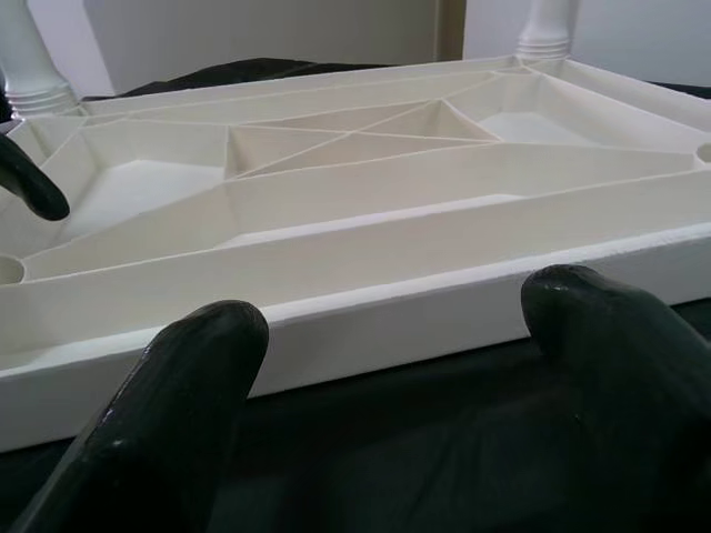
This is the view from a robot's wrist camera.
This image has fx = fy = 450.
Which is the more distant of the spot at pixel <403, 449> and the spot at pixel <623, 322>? Between the spot at pixel <623, 322> and the spot at pixel <403, 449>, the one that lies farther from the camera is the spot at pixel <403, 449>.
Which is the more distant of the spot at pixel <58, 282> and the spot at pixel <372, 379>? Between the spot at pixel <372, 379> and the spot at pixel <58, 282>, the one that lies farther from the camera is the spot at pixel <372, 379>.
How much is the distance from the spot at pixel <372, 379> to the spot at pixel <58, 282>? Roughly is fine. The direct distance between the spot at pixel <372, 379> and the spot at pixel <58, 282> works out to 94 mm.
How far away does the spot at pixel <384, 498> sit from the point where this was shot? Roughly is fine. The distance between the camera and the spot at pixel <384, 498> comes out to 127 mm.
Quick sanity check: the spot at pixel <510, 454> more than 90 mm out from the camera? Yes.
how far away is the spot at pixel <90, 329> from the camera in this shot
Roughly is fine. The photo places the spot at pixel <90, 329> at a depth of 126 mm.
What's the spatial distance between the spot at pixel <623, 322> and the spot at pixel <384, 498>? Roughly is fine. The distance separating the spot at pixel <623, 322> and the spot at pixel <384, 498> is roughly 87 mm.
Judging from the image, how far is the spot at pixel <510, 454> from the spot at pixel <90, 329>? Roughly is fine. distance from the spot at pixel <510, 454> to the spot at pixel <90, 329> is roughly 129 mm
